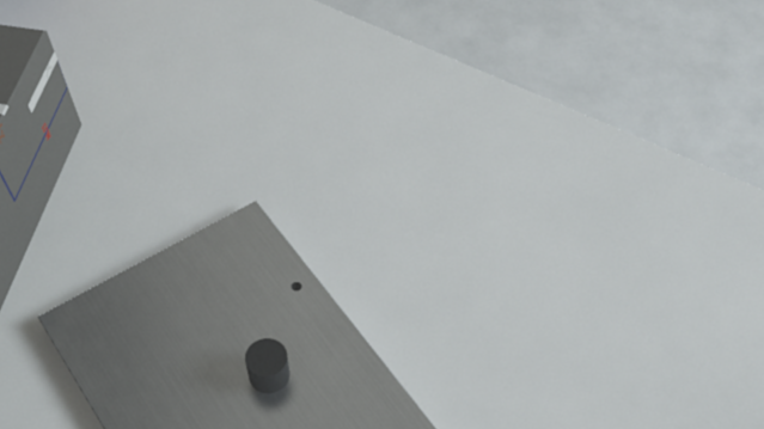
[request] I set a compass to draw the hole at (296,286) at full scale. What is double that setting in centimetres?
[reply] 0.5
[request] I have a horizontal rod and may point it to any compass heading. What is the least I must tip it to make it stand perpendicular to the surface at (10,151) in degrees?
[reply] 0
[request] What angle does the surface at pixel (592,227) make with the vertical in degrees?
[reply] 90
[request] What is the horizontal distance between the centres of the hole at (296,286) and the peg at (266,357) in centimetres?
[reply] 4.8
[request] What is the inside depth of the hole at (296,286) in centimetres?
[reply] 0.7
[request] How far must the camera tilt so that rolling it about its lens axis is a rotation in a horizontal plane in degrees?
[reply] 36
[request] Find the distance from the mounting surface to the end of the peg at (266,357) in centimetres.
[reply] 1.8
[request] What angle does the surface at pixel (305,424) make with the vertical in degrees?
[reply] 90
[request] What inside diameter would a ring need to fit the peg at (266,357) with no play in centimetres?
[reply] 1.8
